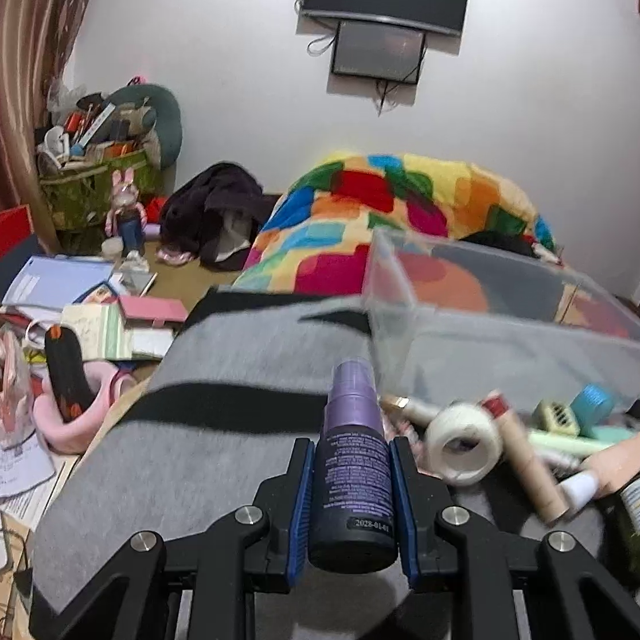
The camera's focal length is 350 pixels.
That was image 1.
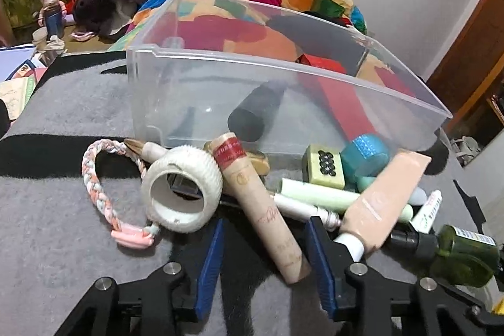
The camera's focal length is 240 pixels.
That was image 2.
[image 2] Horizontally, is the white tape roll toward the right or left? left
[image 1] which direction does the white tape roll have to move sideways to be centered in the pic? left
